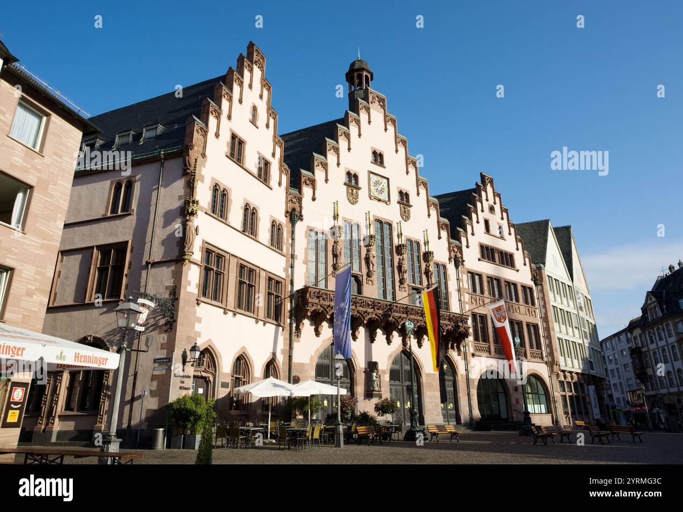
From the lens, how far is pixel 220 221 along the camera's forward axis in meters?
25.0

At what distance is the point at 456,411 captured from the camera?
36090mm

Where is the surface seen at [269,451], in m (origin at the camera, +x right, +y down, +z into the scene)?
(-2.93, 7.91, 19.26)

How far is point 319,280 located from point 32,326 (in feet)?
57.7

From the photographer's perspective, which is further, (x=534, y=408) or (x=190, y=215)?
(x=534, y=408)

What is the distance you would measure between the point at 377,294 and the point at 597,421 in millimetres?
33999

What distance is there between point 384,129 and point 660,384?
6622 centimetres

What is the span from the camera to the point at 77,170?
25818 mm

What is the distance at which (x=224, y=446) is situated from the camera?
20706 mm

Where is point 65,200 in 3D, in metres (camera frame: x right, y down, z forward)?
(-10.78, -2.16, 18.50)

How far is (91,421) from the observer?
20938mm

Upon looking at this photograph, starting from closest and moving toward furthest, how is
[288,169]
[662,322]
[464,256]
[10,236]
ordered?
[10,236]
[288,169]
[464,256]
[662,322]

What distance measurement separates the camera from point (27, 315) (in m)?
16.3

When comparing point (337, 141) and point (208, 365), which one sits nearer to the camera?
point (208, 365)

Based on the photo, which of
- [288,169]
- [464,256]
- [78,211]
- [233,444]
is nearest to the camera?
[233,444]

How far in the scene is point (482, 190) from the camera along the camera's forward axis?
46195 millimetres

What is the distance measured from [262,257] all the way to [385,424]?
12.4m

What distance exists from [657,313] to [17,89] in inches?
3437

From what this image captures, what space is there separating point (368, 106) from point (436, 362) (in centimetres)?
2052

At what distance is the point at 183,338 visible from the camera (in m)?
21.4

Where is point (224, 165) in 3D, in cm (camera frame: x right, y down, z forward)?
(-644, -496, 2606)

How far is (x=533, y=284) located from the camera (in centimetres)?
4749

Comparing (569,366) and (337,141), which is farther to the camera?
(569,366)
